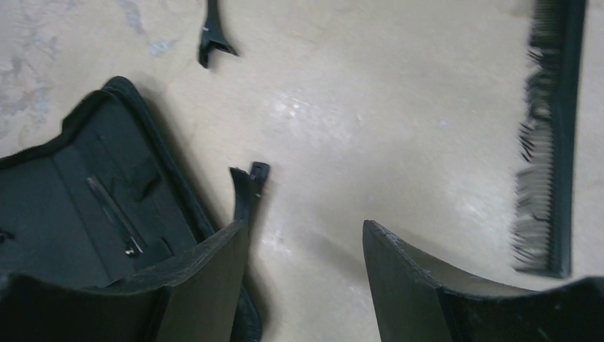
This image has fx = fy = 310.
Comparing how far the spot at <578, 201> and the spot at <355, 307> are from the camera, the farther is the spot at <355, 307>.
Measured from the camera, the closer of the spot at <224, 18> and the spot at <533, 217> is the spot at <533, 217>.
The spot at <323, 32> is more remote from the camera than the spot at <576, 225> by 4 cm.
